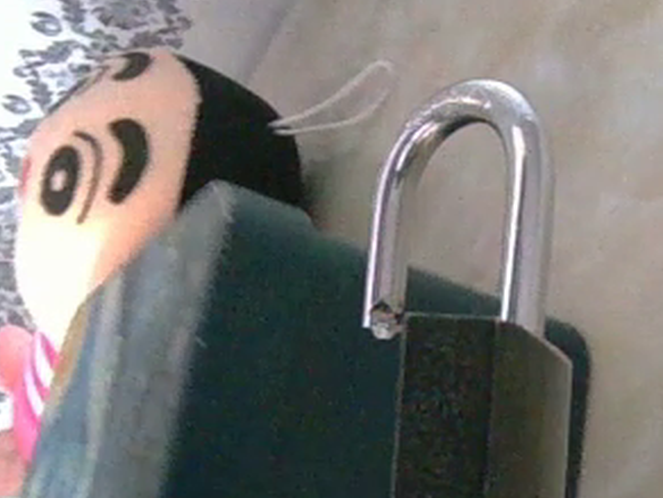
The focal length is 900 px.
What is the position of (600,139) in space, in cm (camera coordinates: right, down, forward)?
(5.6, -2.3, 18.5)

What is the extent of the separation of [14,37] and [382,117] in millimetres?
271

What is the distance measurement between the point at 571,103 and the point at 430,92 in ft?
0.254

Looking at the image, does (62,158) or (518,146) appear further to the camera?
(62,158)

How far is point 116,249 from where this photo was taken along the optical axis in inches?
10.73

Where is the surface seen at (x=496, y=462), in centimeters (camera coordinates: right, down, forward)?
(1.2, 1.6, 6.6)

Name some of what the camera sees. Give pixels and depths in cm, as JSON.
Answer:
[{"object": "black padlock", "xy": [473, 494], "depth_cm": 6.5}]

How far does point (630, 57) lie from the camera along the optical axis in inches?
7.29

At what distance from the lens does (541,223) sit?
0.292 feet

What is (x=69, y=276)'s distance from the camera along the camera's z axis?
0.285 metres

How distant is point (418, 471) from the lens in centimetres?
6.6

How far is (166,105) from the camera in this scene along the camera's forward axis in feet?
0.971

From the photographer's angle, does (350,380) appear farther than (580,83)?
No

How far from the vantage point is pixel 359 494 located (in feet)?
0.455

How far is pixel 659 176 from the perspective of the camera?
164mm

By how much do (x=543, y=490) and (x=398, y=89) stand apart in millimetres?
232

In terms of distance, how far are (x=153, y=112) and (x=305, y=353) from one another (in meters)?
0.173
